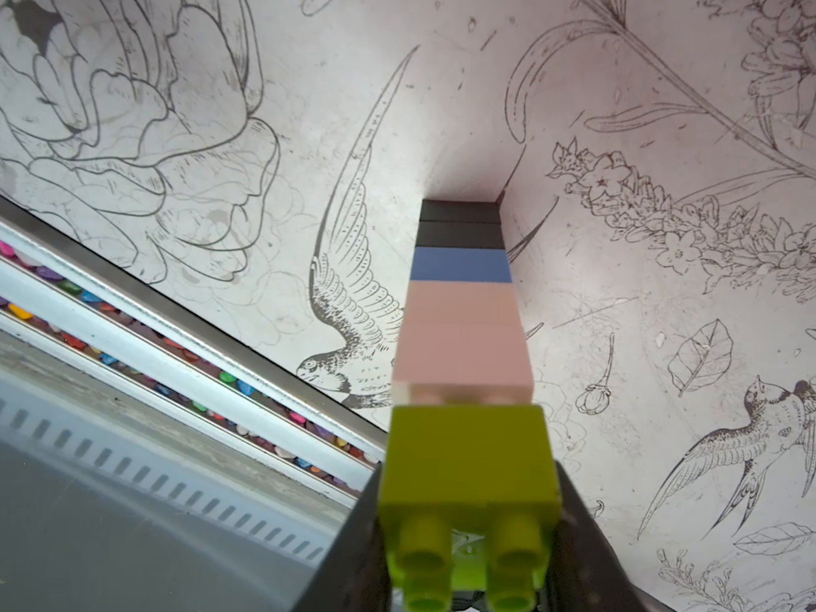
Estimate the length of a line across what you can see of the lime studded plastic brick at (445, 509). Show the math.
True size ~ 2.8 cm
Edges: (378, 509), (560, 511)
Size in pixels = sqrt((560 - 378)**2 + (511 - 509)**2) = 182 px
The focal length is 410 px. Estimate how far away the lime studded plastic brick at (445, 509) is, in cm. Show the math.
Distance from the camera = focal length * true size / size in pixels = 410 * 2.8 / 182 = 6.3 cm
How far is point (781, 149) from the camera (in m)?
0.165
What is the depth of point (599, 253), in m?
0.186
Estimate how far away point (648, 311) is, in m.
0.201
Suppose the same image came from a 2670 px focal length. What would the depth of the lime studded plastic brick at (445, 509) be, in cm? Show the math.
Distance from the camera = focal length * true size / size in pixels = 2670 * 2.8 / 182 = 41.1 cm
